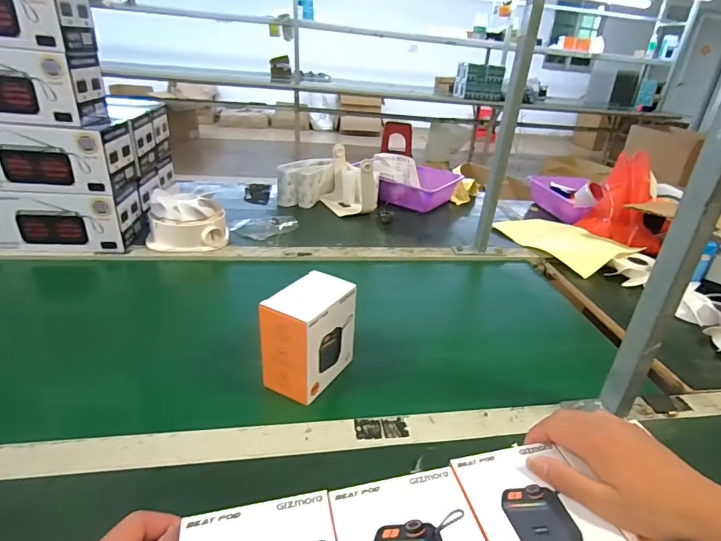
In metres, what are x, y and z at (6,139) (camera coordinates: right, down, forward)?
(-0.510, -0.190, 0.665)

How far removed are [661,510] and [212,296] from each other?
750mm

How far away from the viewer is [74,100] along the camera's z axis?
670 millimetres

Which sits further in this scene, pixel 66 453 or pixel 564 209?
pixel 564 209

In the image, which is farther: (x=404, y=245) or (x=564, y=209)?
(x=564, y=209)

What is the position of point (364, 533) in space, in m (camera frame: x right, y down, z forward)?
(0.004, 0.177, 0.289)

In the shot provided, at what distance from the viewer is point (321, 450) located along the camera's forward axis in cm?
42.3

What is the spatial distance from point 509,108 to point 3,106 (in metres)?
0.771

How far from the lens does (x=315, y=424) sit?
17.72 inches

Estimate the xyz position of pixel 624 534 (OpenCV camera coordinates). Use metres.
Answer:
(0.188, 0.187, 0.290)

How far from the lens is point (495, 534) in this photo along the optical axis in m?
0.288

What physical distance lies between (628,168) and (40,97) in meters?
1.124

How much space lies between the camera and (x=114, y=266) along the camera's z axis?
0.775 m

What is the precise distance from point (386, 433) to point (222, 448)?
0.527 ft

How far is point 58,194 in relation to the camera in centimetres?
71.0

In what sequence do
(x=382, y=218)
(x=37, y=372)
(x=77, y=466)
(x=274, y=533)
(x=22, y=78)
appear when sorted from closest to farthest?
(x=274, y=533) → (x=77, y=466) → (x=22, y=78) → (x=37, y=372) → (x=382, y=218)

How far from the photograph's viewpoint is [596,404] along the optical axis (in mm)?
482

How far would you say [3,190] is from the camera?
2.274 ft

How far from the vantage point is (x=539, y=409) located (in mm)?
476

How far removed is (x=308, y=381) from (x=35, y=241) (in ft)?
1.845

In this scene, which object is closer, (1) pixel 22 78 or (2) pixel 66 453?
(2) pixel 66 453

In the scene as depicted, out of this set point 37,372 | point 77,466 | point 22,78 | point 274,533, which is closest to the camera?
point 274,533

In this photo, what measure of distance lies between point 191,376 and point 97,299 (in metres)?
0.214
